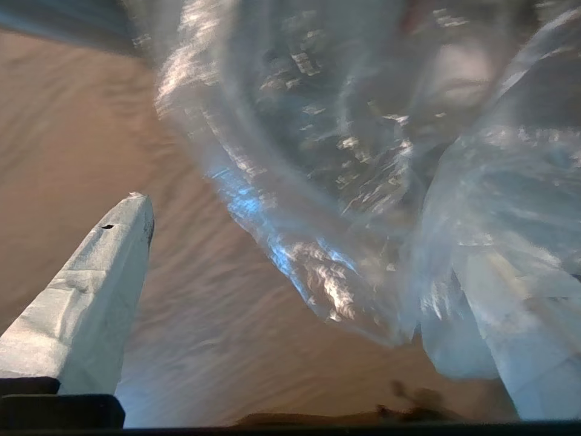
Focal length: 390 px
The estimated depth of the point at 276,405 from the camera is 22.2 inches.
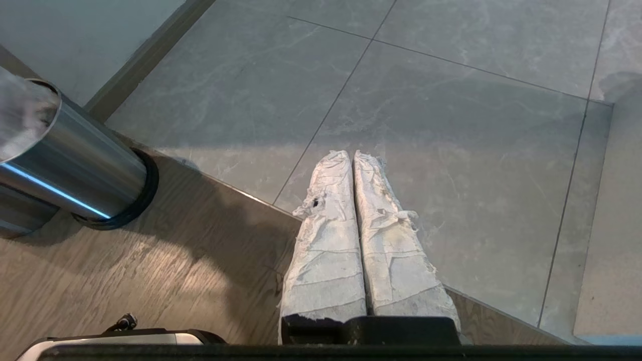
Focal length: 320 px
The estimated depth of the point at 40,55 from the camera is 29.5 inches.
